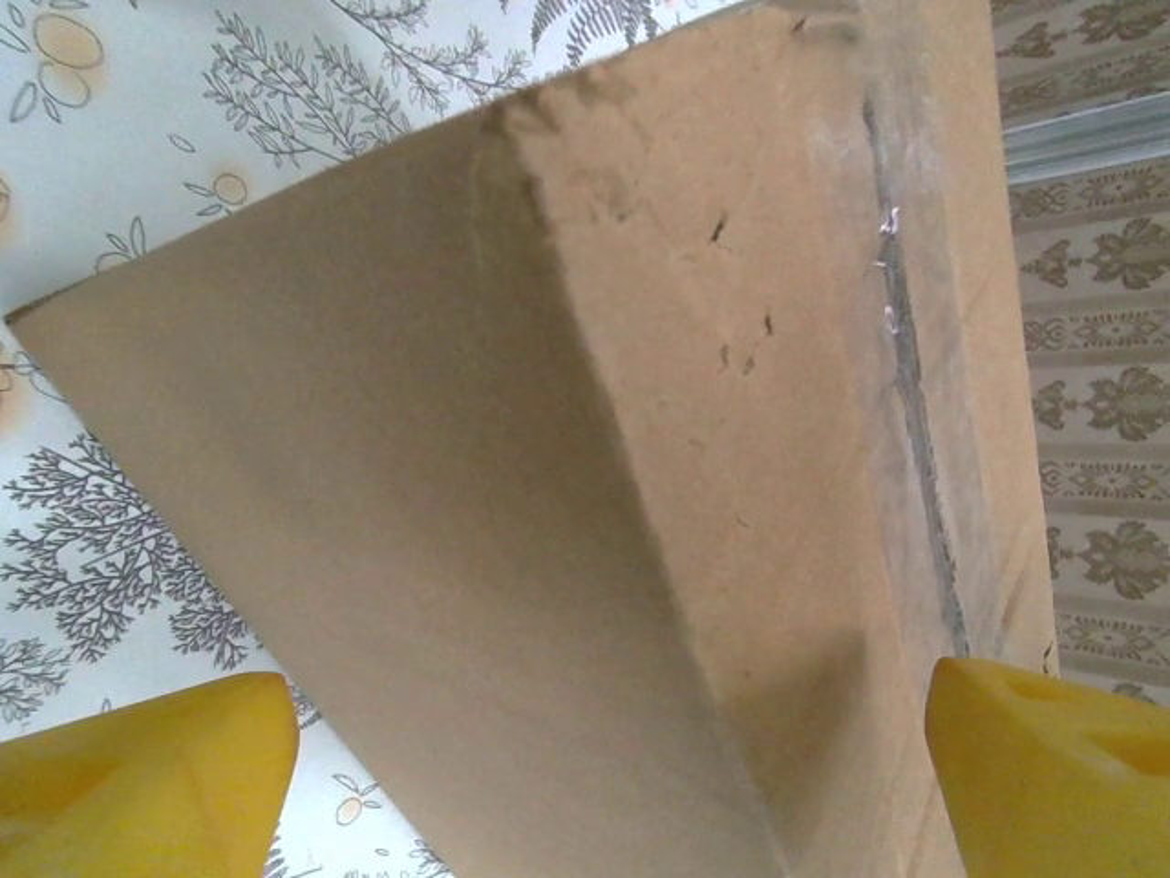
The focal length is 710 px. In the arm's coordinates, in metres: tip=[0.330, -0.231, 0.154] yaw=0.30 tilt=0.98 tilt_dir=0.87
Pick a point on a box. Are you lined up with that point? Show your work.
Box: at (604, 460)
Going straight down, the gripper lands at: (604, 700)
Error right in the picture ≈ -0.026 m
Error up in the picture ≈ 0.032 m
Picture right, in the arm's axes = (cos(yaw), sin(yaw)) = (cos(0.30), sin(0.30)) = (0.955, 0.296)
Picture up, in the arm's axes = (-sin(yaw), cos(yaw)) = (-0.296, 0.955)
Move = error right × picture right + error up × picture up = -0.026 × (0.955, 0.296) + 0.032 × (-0.296, 0.955) = (-0.034, 0.023) m
Target = tip + move = (0.330, -0.231) + (-0.034, 0.023) = (0.296, -0.208) m
Length of the move = √((-0.034)² + 0.023²) = 0.041 m
Lined up (within 0.02 m)? 0.041 ≥ 0.02, so no
